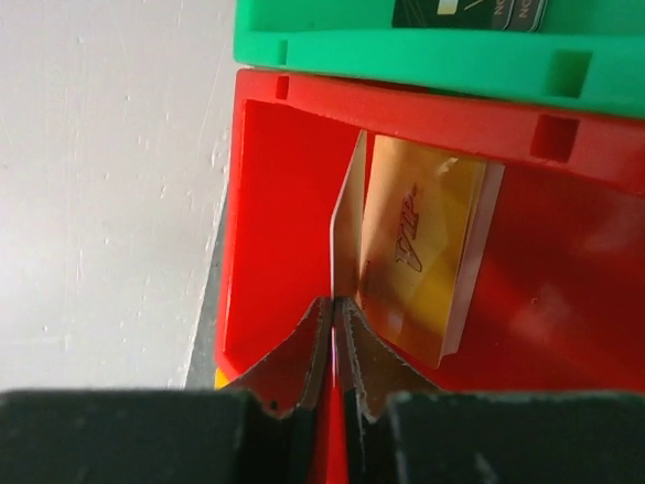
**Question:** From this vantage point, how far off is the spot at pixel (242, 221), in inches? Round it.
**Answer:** roughly 7 inches

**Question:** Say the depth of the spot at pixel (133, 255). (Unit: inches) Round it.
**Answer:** roughly 15 inches

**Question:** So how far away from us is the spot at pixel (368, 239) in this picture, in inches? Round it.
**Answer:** roughly 8 inches

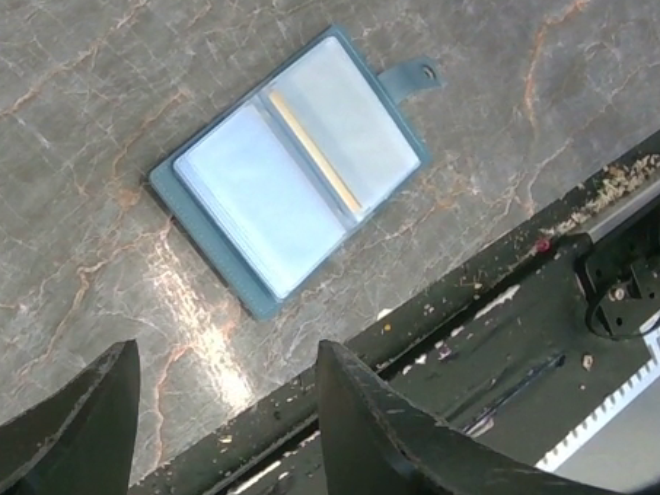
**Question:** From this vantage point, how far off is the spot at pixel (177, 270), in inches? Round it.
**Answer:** roughly 13 inches

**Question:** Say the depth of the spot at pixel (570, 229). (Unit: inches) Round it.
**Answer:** roughly 19 inches

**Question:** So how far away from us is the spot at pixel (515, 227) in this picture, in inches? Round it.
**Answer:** roughly 18 inches

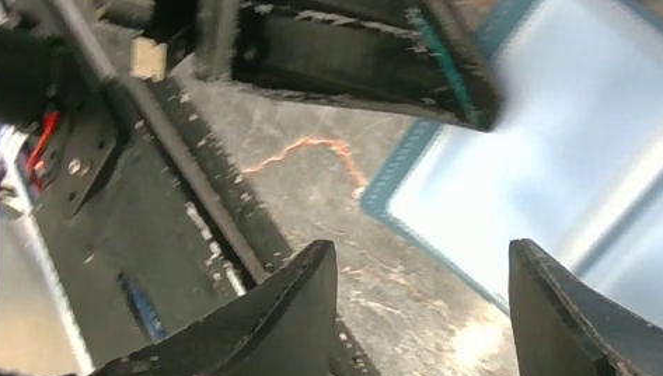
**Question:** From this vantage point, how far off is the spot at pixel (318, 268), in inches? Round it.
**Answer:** roughly 5 inches

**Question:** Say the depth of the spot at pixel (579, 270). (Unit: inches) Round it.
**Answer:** roughly 7 inches

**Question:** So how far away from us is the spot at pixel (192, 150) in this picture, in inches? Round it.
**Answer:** roughly 14 inches

